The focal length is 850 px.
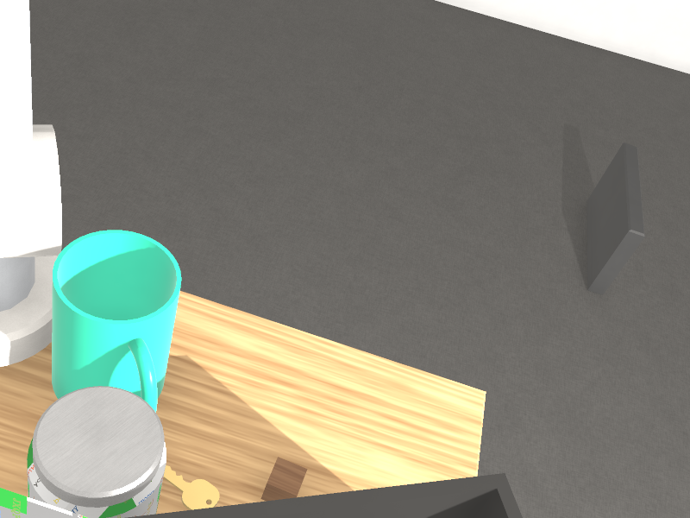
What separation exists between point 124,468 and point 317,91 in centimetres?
195.2

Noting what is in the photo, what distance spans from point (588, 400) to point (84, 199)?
1.165 m

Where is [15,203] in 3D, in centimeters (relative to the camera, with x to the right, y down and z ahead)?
(-20.2, -3.4, 51.9)

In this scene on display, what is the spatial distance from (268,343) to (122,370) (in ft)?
0.495

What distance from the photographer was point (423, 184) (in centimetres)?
216.3

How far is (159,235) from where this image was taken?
5.964 feet

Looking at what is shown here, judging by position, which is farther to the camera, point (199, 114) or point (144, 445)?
point (199, 114)

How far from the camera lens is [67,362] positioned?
555 mm

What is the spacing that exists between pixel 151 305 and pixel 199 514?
0.207m

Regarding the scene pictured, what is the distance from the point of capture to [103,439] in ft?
1.522

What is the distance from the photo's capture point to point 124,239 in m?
0.570

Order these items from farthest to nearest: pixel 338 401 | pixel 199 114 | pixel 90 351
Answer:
pixel 199 114
pixel 338 401
pixel 90 351

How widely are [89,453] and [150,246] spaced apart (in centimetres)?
16.1

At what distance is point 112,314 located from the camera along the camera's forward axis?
2.055ft

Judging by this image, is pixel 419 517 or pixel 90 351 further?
pixel 90 351

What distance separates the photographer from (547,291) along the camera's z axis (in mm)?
2006

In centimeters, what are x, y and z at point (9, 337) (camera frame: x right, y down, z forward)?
(-23.1, 5.4, 58.2)

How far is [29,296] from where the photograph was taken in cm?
60.7

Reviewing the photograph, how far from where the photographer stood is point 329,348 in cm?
68.9

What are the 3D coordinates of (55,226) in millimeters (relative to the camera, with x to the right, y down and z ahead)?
(-183, -20, 535)

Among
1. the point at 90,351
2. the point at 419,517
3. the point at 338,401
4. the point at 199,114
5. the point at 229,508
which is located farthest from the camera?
the point at 199,114

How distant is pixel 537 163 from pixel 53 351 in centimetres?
195.6

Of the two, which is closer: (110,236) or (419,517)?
(419,517)
